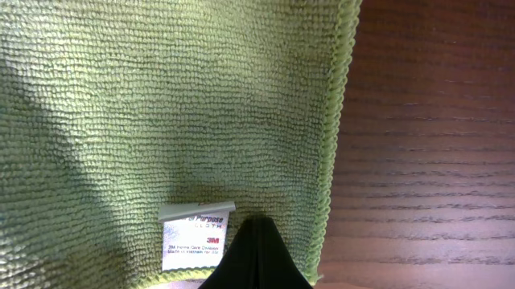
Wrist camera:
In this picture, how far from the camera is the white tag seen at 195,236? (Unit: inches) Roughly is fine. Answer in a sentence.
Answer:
The distance between the lens and the white tag seen at 195,236 is 3 in.
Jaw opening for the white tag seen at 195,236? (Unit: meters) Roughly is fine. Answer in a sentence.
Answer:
The breadth of the white tag seen at 195,236 is about 0.02 m.
